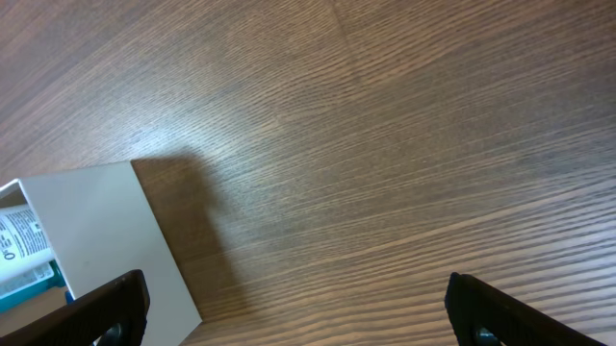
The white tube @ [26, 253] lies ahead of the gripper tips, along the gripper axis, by 12 centimetres.
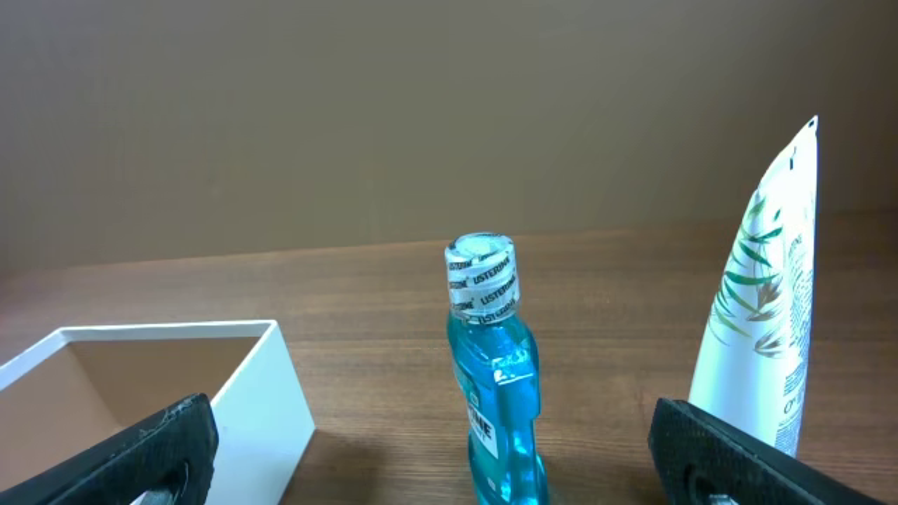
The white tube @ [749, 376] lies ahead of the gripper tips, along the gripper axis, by 6 centimetres.
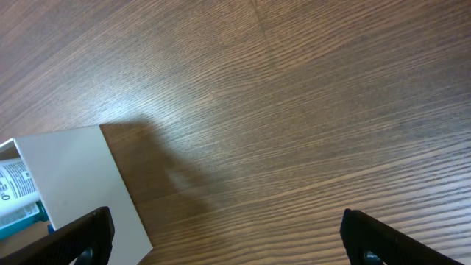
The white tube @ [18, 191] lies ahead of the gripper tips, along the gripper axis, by 12 centimetres.
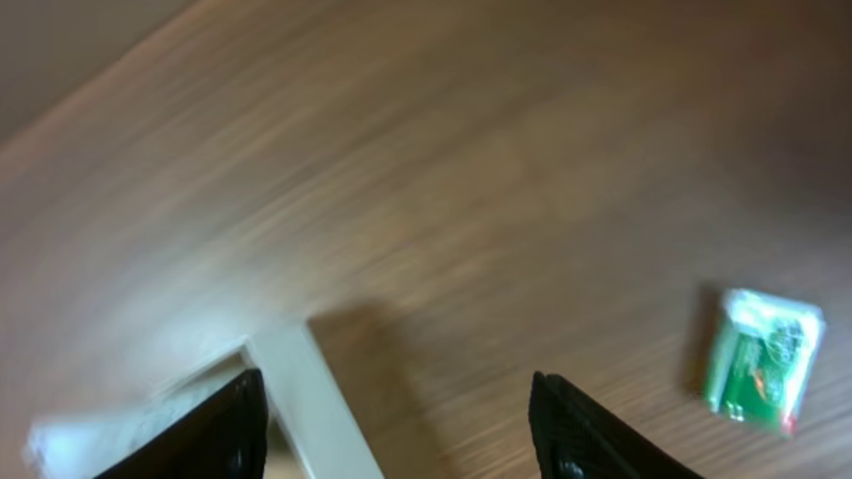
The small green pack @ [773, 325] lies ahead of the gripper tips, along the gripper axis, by 20 centimetres.
